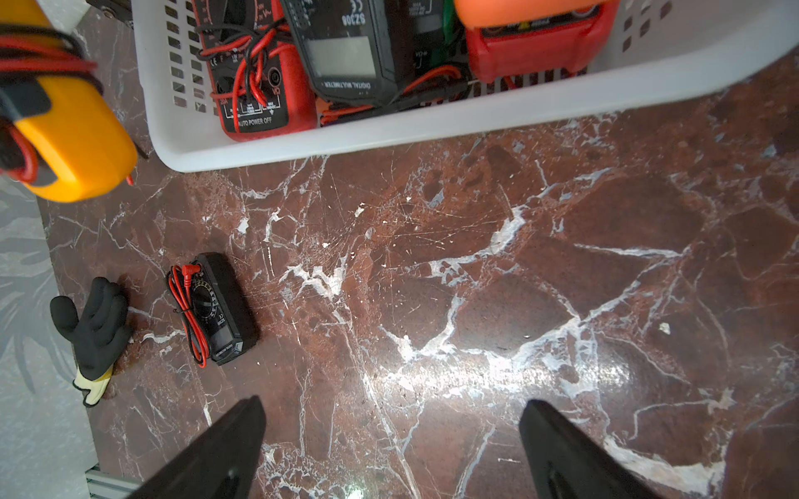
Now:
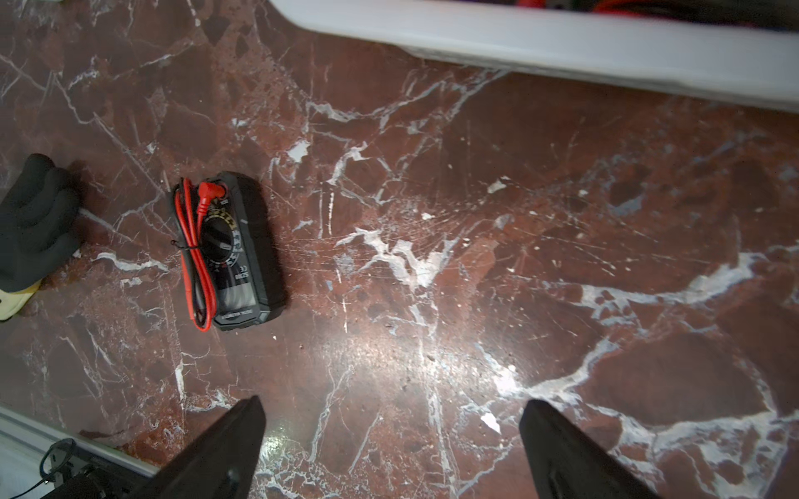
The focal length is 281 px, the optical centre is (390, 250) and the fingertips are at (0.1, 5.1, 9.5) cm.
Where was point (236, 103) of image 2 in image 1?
[202, 206]
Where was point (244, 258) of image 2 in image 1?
[220, 309]
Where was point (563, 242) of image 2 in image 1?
[408, 235]
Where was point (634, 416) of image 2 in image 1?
[493, 349]
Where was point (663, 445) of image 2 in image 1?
[519, 367]
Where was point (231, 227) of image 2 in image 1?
[208, 290]
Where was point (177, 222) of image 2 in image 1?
[172, 296]
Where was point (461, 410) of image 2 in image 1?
[385, 381]
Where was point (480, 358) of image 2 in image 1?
[385, 336]
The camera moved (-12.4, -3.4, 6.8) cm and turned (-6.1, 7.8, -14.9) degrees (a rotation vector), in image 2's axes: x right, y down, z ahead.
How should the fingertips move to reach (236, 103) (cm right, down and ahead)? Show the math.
Same point in image 1: (202, 206)
Lens distortion: small
Without the rotation = (202, 206) rotated by (6.1, -7.8, 14.9) degrees = (158, 109)
Parallax in x = 158 - 236 = -78 px
Pixels from centre = 158 - 390 = -232 px
Depth = (focal length × move right - pixels from centre × move ahead) / parallax = (281 × (-12.4) - (-232) × 6.8) / (-78) = (-3484.4 - (-1577.6)) / (-78) = -1906.8 / (-78) = 24.4 cm
Right of the camera ≈ -13.3 cm
Down from the camera ≈ -11.9 cm
From the fingertips = (right, down, depth) - fingertips = (-13.3, -11.9, 24.4) - (0.1, 5.1, 9.5) = (-13.4, -17.0, 14.9) cm
Between the fingers? no
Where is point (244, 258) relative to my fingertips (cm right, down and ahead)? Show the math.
Same point in image 1: (220, 309)
Lens distortion: small
Without the rotation = (220, 309) rotated by (6.1, -7.8, 14.9) degrees = (158, 228)
Parallax in x = 158 - 244 = -86 px
Pixels from centre = 158 - 390 = -232 px
Depth = (focal length × move right - pixels from centre × move ahead) / parallax = (281 × (-12.4) - (-232) × 6.8) / (-86) = (-3484.4 - (-1577.6)) / (-86) = -1906.8 / (-86) = 22.2 cm
Right of the camera = (x - centre x) × depth / focal length = (244 - 390) × 22.2 / 281 = -11.5 cm
Down from the camera = (y - centre y) × depth / focal length = (258 - 250) × 22.2 / 281 = 0.6 cm
From the fingertips = (right, down, depth) - fingertips = (-11.5, 0.6, 22.2) - (0.1, 5.1, 9.5) = (-11.6, -4.5, 12.7) cm
Between the fingers? no
